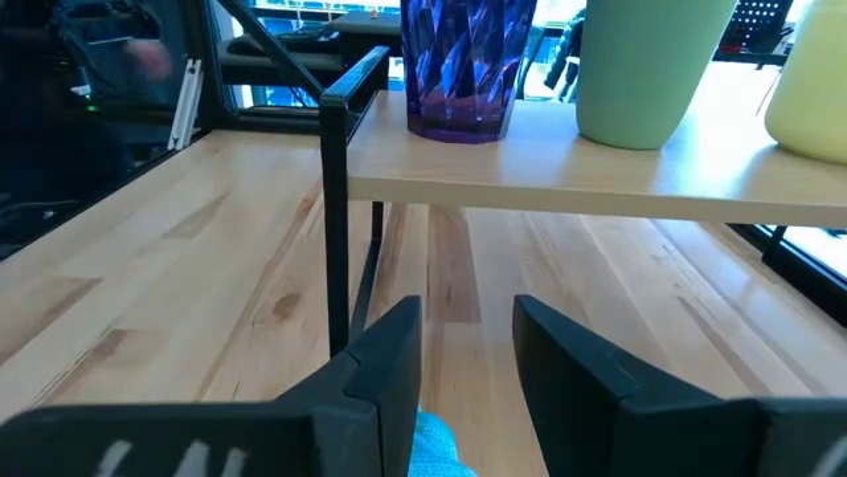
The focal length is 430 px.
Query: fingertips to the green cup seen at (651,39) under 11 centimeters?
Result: No
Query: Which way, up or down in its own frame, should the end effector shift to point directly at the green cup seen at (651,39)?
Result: Up
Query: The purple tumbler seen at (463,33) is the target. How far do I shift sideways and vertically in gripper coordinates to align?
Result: 0.5 centimeters right; 7.7 centimeters up
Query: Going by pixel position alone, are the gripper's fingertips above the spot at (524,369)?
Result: Yes
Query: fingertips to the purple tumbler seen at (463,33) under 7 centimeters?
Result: No
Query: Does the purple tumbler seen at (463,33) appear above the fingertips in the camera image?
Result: Yes
